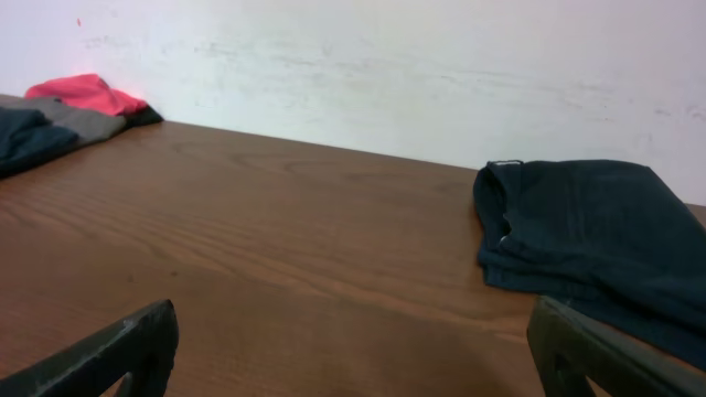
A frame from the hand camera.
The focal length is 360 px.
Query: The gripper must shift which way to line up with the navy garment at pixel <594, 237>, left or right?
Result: Right.
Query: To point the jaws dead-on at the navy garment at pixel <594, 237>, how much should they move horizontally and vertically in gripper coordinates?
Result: 275 mm to the right; 138 mm down.
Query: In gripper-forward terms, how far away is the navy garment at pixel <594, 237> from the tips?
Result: 278 mm.
